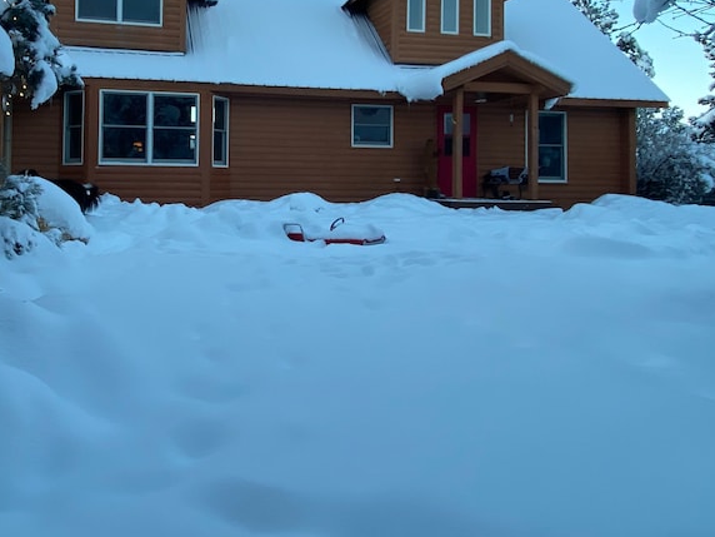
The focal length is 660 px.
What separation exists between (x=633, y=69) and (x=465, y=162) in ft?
15.7

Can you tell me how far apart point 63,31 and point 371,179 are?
22.3ft

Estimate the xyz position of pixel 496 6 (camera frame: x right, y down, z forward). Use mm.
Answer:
(3081, -5948, 14820)

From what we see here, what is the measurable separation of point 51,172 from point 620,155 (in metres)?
12.2

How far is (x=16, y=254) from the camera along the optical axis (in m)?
4.98

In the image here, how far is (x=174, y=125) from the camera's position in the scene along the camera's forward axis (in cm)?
1174

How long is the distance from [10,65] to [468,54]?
11369mm

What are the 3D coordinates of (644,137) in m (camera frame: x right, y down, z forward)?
(7.52, -3.72, 18.99)

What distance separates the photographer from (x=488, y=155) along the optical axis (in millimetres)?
14732

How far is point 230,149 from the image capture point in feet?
41.5

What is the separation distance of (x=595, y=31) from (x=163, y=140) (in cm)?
1122

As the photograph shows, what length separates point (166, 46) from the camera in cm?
1184

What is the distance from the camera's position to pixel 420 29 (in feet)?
46.3

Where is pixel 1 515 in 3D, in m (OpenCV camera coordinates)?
(-1.09, 0.74, 2.00)

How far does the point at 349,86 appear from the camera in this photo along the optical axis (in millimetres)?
12688

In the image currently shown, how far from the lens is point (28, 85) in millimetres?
7185

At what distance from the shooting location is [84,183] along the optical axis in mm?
10833
